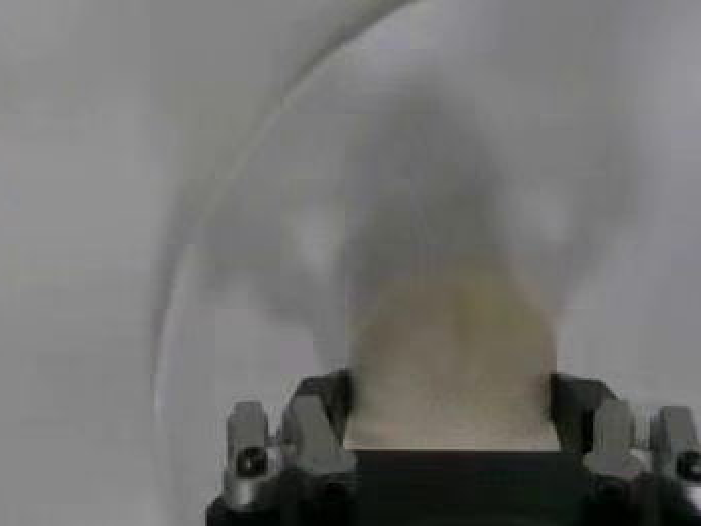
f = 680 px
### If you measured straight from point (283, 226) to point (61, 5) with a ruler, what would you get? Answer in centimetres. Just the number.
11.4

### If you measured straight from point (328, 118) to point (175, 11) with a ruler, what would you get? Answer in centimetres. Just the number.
7.2

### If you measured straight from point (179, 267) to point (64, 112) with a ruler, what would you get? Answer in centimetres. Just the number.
6.9

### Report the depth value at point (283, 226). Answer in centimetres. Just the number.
24.2

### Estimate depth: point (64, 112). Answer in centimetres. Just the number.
25.2

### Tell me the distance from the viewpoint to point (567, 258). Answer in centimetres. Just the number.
25.6

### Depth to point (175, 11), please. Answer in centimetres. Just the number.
25.1

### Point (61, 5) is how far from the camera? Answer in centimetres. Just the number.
25.0

